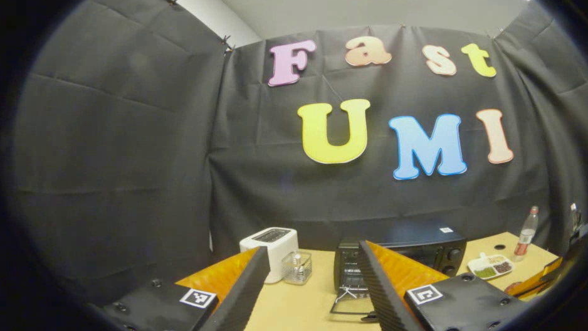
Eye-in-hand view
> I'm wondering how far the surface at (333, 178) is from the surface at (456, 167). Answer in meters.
Approximately 0.610 meters.
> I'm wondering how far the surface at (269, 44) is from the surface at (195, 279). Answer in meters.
Approximately 1.591 meters.
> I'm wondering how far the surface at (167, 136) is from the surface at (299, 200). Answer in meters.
Approximately 0.733 meters.
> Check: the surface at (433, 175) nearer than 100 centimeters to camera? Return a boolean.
True
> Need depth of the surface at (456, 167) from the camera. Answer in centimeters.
Approximately 72.3 centimeters.
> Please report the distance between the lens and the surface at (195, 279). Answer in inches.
Approximately 3.5 inches.
